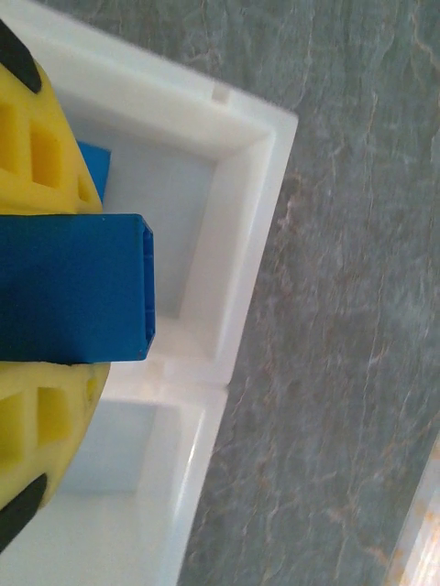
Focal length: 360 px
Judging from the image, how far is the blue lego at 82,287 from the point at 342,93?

0.237 metres

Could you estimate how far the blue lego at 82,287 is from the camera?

0.076 metres

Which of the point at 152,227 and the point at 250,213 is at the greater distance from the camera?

the point at 152,227

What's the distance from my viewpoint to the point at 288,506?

0.286 metres

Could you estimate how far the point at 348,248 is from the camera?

0.262 metres

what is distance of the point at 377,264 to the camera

0.272 metres

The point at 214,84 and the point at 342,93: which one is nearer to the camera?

the point at 214,84

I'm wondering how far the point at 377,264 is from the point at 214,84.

0.191 metres

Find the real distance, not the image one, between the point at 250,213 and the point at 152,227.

0.080 metres

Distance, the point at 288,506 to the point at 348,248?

0.209 metres

